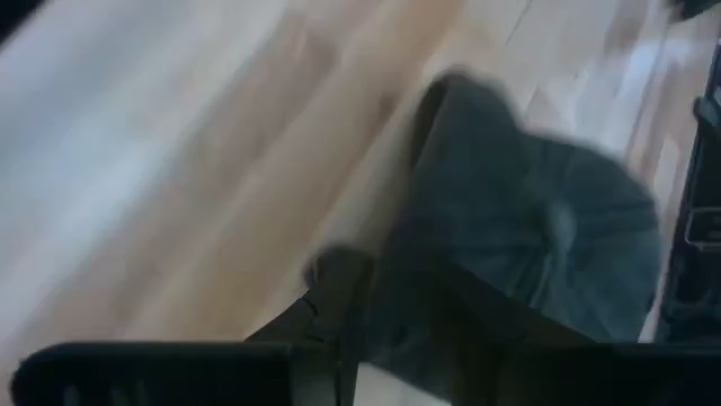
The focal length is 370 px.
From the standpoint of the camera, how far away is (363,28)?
229 millimetres

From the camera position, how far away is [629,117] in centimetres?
36.5

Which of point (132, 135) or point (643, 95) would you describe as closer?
point (132, 135)

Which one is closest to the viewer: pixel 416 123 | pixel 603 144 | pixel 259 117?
pixel 259 117

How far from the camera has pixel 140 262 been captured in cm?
16.0

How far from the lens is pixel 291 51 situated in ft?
0.671

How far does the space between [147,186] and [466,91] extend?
0.193m

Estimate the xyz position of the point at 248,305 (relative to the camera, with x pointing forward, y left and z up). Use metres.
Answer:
(0.178, 0.056, -0.048)

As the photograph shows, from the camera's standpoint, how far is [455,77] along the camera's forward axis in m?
0.255

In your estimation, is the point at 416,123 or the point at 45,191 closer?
the point at 45,191

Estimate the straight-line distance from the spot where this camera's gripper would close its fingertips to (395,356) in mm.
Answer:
103

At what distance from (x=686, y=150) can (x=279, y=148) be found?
0.474 metres

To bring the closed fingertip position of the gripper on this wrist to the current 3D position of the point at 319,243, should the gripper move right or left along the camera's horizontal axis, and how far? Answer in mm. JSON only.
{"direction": "left", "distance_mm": 34}

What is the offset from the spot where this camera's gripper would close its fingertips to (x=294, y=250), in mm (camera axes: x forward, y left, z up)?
(82, 46, -4)

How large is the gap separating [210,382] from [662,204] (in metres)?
0.473

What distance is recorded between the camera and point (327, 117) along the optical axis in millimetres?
210

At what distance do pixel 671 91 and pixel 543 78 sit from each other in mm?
233

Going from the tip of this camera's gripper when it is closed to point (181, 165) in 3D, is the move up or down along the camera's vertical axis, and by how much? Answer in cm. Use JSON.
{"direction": "up", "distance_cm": 3.9}

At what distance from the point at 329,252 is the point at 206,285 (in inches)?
2.52

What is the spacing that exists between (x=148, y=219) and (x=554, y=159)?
268 millimetres

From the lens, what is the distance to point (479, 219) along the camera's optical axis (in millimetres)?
230

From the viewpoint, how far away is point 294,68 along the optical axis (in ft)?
0.670

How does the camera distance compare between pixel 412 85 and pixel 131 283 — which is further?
pixel 412 85

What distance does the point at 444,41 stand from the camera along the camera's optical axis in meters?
0.260

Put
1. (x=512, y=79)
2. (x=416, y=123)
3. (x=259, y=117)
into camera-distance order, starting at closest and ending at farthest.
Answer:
1. (x=259, y=117)
2. (x=416, y=123)
3. (x=512, y=79)

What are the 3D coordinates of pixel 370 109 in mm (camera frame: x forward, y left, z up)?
(224, -4, 59)

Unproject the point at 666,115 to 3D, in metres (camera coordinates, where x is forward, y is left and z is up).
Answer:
(0.403, -0.340, 0.102)
